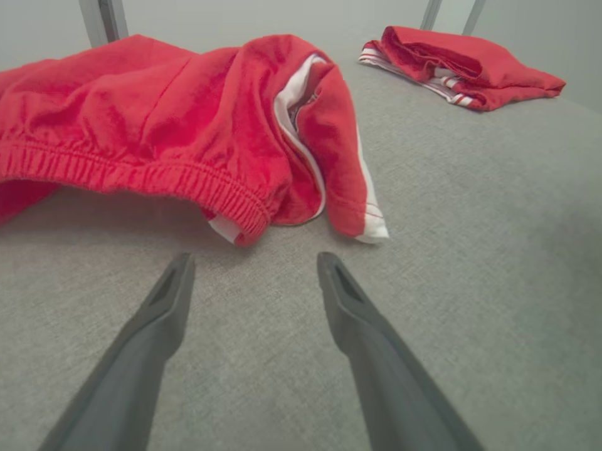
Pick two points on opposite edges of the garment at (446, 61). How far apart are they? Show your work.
Physical span ≈ 18.4 cm
Endpoints: (382, 35), (532, 98)
Span in pixels = sqrt((532 - 382)^2 + (98 - 35)^2) = 163 px
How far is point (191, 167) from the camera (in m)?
0.125
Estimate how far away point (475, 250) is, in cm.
17.8
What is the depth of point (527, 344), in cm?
14.6
